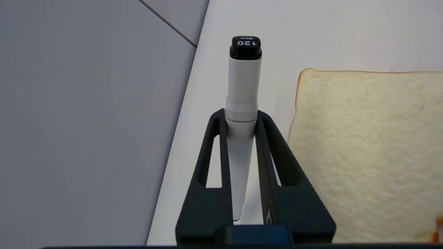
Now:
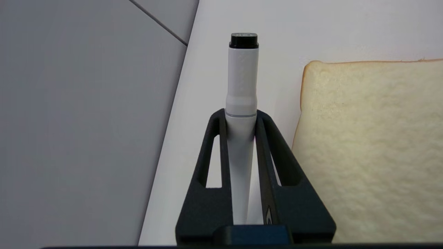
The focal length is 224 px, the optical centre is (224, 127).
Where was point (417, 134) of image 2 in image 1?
[385, 131]
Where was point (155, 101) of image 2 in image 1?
[167, 97]
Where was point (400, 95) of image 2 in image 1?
[374, 100]
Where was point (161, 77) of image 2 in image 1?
[173, 76]
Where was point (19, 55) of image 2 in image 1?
[60, 58]
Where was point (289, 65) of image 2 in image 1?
[287, 69]
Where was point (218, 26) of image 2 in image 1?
[225, 30]
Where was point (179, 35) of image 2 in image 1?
[189, 37]
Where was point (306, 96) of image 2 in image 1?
[300, 98]
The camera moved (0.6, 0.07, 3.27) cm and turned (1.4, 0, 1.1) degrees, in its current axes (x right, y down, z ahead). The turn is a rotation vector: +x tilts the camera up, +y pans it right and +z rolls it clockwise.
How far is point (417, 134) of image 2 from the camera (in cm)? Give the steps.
In image 1: (385, 131)
Lens distortion: small
Without the rotation = (385, 131) rotated by (-1.4, 0, -1.1) degrees = (385, 133)
Parallax in x = 385 - 417 = -32 px
Pixels from centre = 385 - 224 = 161 px
Depth = (focal length * move right - pixels from centre * move ahead) / parallax = (224 * 0.6 - 161 * 3.27) / (-32) = (134.4 - 526.47) / (-32) = -392.07 / (-32) = 12.3 cm
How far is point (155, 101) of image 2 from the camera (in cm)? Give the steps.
In image 1: (167, 97)
Lens distortion: small
Without the rotation = (167, 97) rotated by (-1.4, 0, -1.1) degrees = (167, 104)
Parallax in x = 167 - 155 = 12 px
Pixels from centre = 167 - 224 = -57 px
Depth = (focal length * move right - pixels from centre * move ahead) / parallax = (224 * 0.6 - (-57) * 3.27) / 12 = (134.4 - (-186.39)) / 12 = 320.79 / 12 = 26.7 cm
